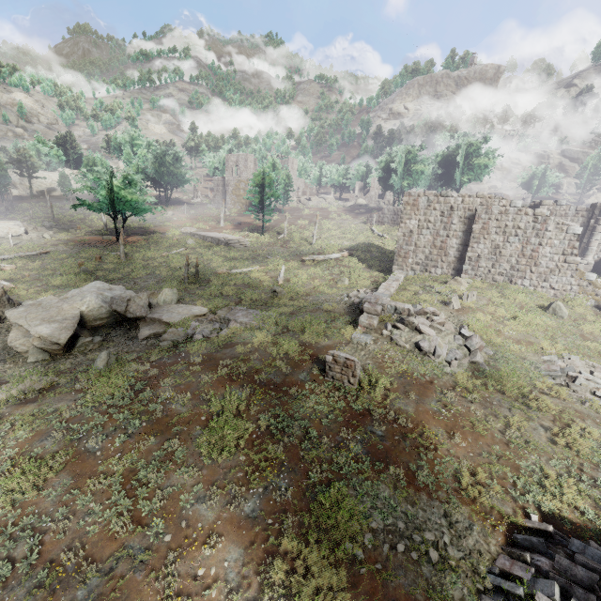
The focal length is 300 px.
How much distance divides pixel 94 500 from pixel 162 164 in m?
74.3

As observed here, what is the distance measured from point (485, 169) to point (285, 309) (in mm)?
44498

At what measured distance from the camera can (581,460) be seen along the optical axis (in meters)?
9.35

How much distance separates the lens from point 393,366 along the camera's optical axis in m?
12.6

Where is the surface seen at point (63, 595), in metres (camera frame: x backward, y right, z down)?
(-5.99, -4.73, 5.89)

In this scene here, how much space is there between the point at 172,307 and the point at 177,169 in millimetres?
61218

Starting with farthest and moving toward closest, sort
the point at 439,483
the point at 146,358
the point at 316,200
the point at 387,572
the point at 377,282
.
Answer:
the point at 316,200 → the point at 377,282 → the point at 146,358 → the point at 439,483 → the point at 387,572

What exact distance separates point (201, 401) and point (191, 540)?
4.25 m

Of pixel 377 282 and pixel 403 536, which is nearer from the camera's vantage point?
pixel 403 536

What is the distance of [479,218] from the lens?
21.0 metres

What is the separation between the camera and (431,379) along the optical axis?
39.9 ft

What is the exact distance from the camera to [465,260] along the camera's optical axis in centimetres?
2212

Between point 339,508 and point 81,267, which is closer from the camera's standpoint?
point 339,508

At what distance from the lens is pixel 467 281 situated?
21062 mm

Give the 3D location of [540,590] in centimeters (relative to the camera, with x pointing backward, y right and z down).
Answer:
(-612, 488, 590)

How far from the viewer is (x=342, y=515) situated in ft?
24.8

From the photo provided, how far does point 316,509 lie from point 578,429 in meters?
9.82

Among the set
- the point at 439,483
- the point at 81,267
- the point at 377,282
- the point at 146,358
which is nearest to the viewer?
the point at 439,483

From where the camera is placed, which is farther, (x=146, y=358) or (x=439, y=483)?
(x=146, y=358)

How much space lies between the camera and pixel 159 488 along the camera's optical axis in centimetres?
794

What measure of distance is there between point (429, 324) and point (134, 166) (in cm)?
8156

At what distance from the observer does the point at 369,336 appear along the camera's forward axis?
556 inches

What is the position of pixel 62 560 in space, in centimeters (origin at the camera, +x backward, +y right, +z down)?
(-634, -502, 547)
